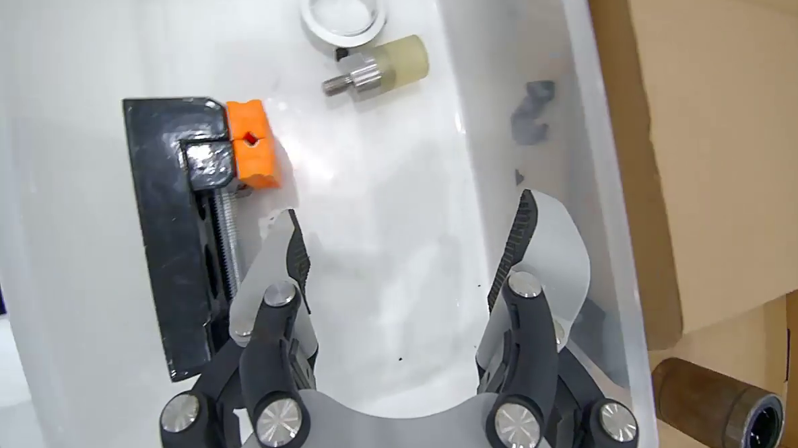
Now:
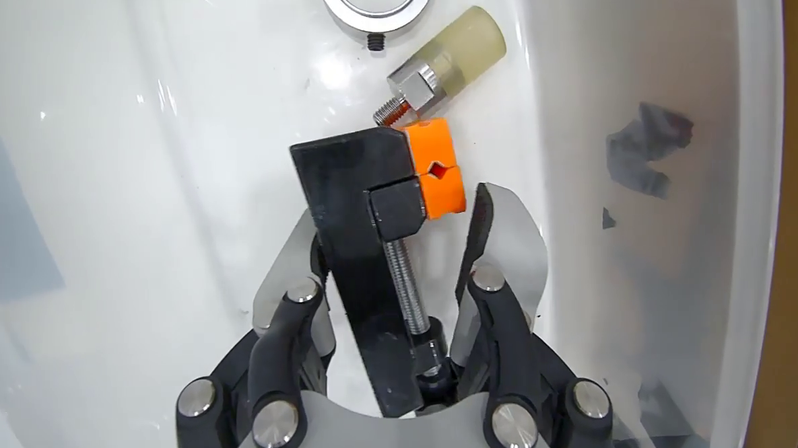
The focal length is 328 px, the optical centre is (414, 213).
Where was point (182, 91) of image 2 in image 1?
[172, 79]
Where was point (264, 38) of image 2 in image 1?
[250, 45]
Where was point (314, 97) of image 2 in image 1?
[287, 91]
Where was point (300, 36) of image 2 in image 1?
[279, 47]
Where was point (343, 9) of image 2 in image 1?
[318, 27]
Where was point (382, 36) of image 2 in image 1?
[346, 51]
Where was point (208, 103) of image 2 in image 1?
[193, 89]
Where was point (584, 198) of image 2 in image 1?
[498, 167]
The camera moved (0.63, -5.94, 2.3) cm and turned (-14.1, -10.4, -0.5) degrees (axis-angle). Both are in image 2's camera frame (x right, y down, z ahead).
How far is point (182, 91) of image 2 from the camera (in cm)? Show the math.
Match in image 1: (172, 79)
Lens distortion: small
With the camera's turn undone = (172, 79) rotated by (14.1, 10.4, 0.5) degrees = (230, -7)
Disparity in y = -7 - 91 = -98 px
Pixels from centre = -7 - 213 = -220 px
Depth = (focal length * move down - pixels from centre * move ahead) / disparity = (328 * (-5.94) - (-220) * 2.3) / (-98) = (-1948.32 - (-506)) / (-98) = -1442.32 / (-98) = 14.7 cm
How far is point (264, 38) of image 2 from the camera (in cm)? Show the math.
Match in image 1: (250, 45)
Lens distortion: small
With the camera's turn undone = (250, 45) rotated by (14.1, 10.4, 0.5) degrees = (300, -56)
Disparity in y = -56 - 38 = -94 px
Pixels from centre = -56 - 213 = -269 px
Depth = (focal length * move down - pixels from centre * move ahead) / disparity = (328 * (-5.94) - (-269) * 2.3) / (-94) = (-1948.32 - (-618.7)) / (-94) = -1329.62 / (-94) = 14.1 cm
